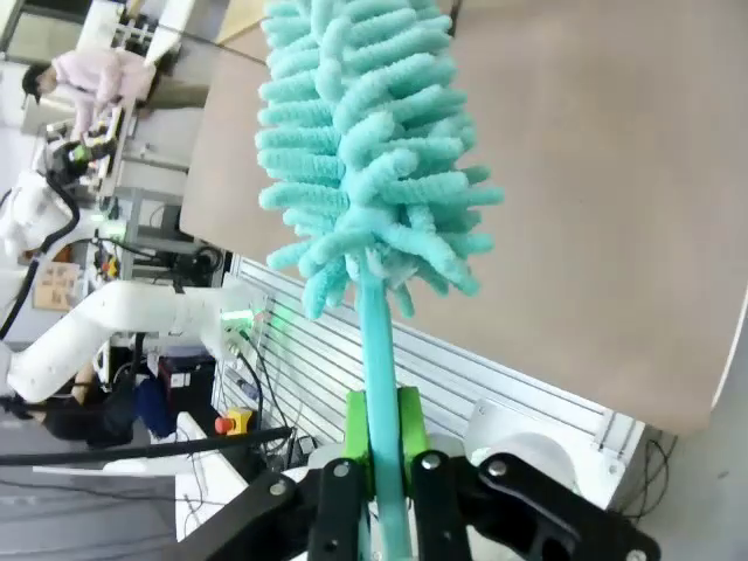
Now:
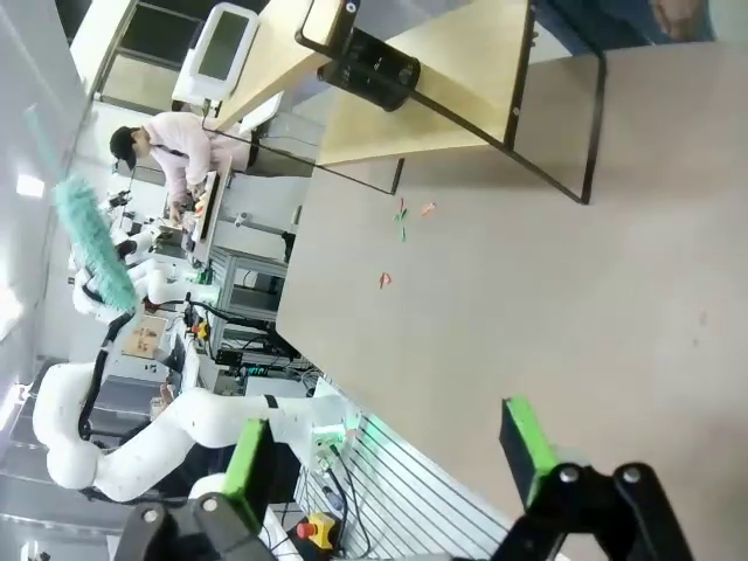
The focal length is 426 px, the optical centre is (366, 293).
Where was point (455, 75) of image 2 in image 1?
out of view
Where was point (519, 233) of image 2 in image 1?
hidden
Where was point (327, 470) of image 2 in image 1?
[239, 355]
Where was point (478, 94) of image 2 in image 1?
out of view
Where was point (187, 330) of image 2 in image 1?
[98, 272]
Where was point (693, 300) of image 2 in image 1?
[554, 102]
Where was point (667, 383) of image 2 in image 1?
[541, 174]
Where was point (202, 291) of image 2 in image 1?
[110, 226]
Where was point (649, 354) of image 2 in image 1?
[520, 153]
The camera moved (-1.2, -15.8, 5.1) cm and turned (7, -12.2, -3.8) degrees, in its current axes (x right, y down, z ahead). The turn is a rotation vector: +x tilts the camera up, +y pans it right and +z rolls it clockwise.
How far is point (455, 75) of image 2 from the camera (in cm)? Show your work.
Match in image 1: out of view, so can't triangulate
Depth ~ 44.9 cm
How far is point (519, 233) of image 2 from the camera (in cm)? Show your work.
Match in image 1: hidden, so can't triangulate
Depth ~ 57.7 cm
